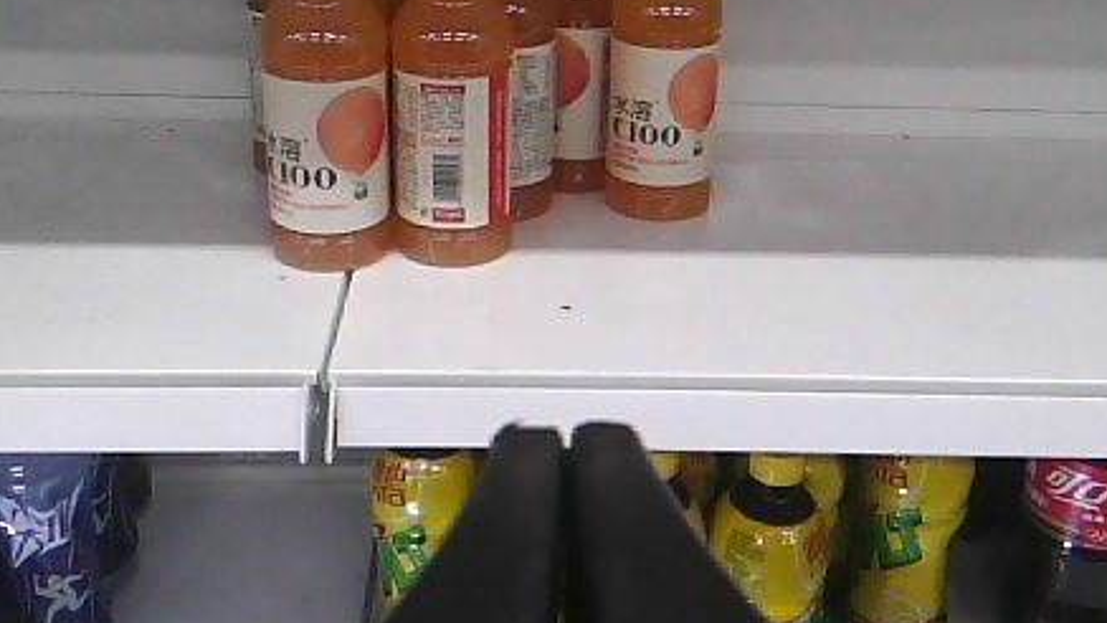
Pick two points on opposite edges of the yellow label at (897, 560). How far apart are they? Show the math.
True size ≈ 5.7 cm
Edge pixels: (853, 557), (947, 564)
Apparent size = √((947 − 853)² + (564 − 557)²) = 94 px
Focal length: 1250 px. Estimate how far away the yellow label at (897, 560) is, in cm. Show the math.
Depth = focal length × true size / apparent size = 1250 × 5.7 / 94 = 75.8 cm
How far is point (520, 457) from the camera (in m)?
0.108
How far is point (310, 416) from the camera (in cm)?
56.0
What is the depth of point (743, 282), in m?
0.663
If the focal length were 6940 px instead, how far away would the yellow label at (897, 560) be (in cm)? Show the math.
Depth = focal length × true size / apparent size = 6940 × 5.7 / 94 = 420.8 cm
